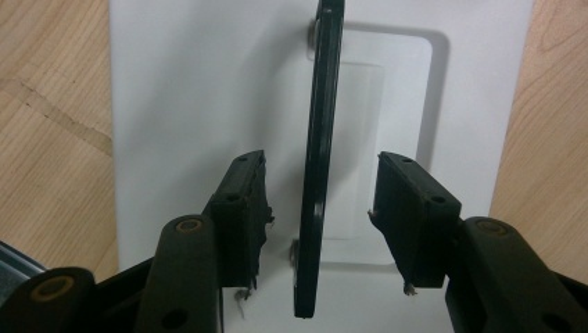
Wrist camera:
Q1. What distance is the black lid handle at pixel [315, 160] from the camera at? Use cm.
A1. 8.5 cm

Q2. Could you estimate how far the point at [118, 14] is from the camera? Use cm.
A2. 13.0 cm

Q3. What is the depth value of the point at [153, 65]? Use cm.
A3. 13.5 cm

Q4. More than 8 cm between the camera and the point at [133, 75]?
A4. yes

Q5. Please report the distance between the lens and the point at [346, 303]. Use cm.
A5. 15.9 cm

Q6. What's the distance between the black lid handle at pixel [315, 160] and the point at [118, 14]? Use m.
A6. 0.114 m

